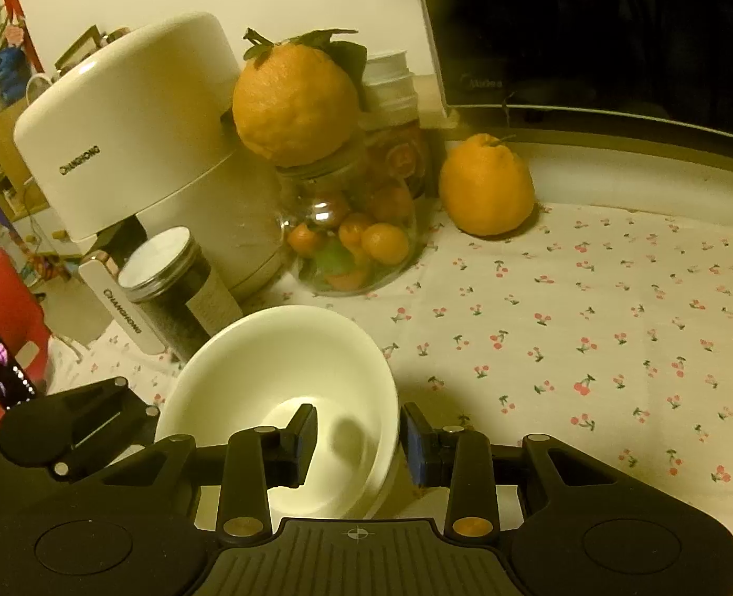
camera range to the white appliance near [138, 129]: 25.6 centimetres
camera range to point [564, 248]: 33.8 centimetres
camera range to the tilted bowl near [274, 376]: 16.7 centimetres
camera range to point [57, 462]: 12.3 centimetres
camera range to point [537, 181]: 39.6 centimetres
